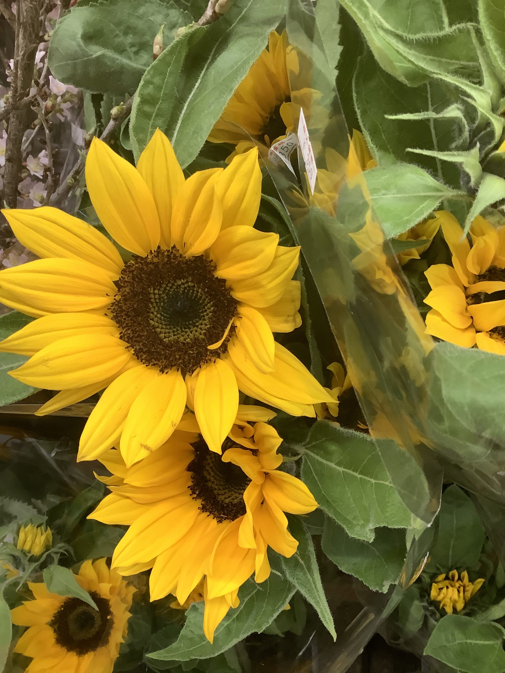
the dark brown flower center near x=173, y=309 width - 5.9 cm
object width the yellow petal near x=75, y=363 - 2.1 cm
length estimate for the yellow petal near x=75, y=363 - 4.9 cm
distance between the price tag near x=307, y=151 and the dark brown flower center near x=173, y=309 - 9.8 cm
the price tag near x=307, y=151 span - 3.6 cm
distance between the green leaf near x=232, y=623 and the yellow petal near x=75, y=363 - 15.6 cm
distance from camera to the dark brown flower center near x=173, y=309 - 39.1 cm
